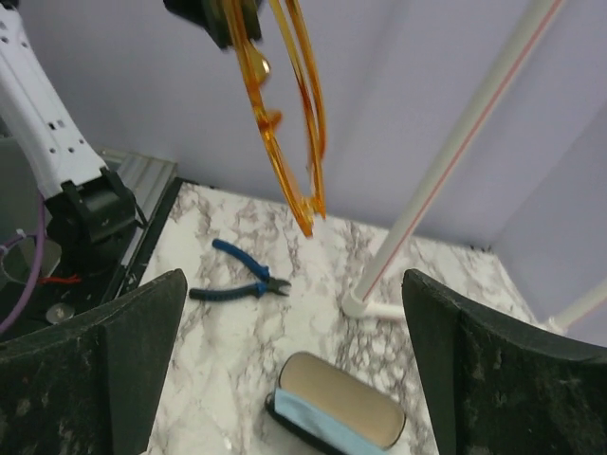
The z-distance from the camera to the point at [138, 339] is 108 millimeters.
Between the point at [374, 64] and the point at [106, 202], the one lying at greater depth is the point at [374, 64].
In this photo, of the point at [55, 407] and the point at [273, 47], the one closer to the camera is the point at [55, 407].
